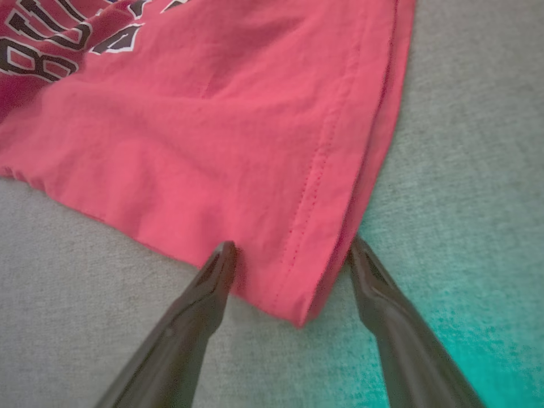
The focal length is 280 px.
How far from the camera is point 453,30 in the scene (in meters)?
0.11

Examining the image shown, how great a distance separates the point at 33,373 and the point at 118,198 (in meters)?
0.09

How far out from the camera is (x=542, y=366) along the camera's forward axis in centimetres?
6.5

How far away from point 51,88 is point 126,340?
7.27 inches

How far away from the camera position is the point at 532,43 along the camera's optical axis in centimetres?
9.4

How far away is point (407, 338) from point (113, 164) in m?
0.15

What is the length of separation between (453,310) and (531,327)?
2.0 centimetres

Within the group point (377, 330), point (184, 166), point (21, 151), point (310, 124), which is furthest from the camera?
point (21, 151)

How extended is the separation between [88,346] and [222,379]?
6.8cm

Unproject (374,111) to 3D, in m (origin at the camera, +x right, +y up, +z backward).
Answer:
(0.038, 0.034, -0.104)

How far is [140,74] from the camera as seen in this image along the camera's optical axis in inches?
6.42

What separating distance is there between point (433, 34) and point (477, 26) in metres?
0.02

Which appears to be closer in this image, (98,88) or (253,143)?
(253,143)

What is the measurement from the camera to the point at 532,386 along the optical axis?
0.07 m

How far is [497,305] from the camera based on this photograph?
72 millimetres

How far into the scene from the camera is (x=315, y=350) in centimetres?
8.9

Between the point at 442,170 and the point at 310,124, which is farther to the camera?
the point at 310,124

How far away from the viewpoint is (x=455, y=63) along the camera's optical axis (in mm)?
102

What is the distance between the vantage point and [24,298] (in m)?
0.14

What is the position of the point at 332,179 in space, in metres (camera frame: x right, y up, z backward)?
(0.022, 0.009, -0.103)

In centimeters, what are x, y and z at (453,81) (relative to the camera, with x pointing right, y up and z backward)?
(6.5, 4.4, -9.9)

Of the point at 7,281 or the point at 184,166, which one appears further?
the point at 7,281

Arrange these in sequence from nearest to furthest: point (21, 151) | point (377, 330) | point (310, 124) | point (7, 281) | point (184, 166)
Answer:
point (377, 330) < point (310, 124) < point (184, 166) < point (7, 281) < point (21, 151)
